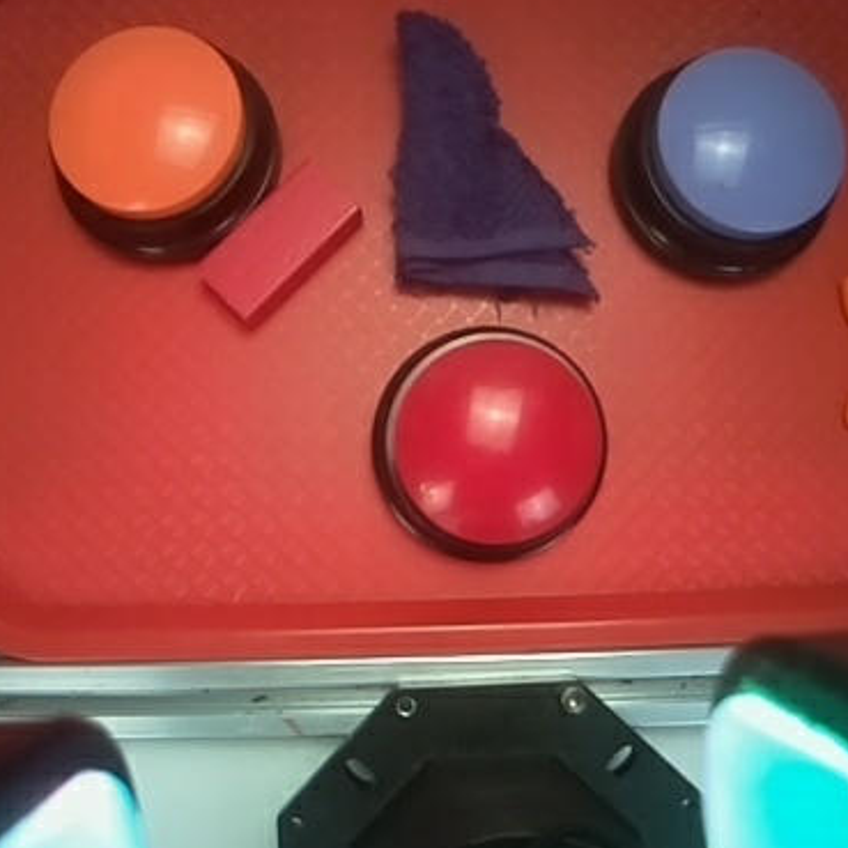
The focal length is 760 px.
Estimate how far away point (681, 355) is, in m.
0.284
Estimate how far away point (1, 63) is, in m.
0.286
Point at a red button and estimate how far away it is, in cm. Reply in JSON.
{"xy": [490, 440], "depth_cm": 24.8}
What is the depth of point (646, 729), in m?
0.277
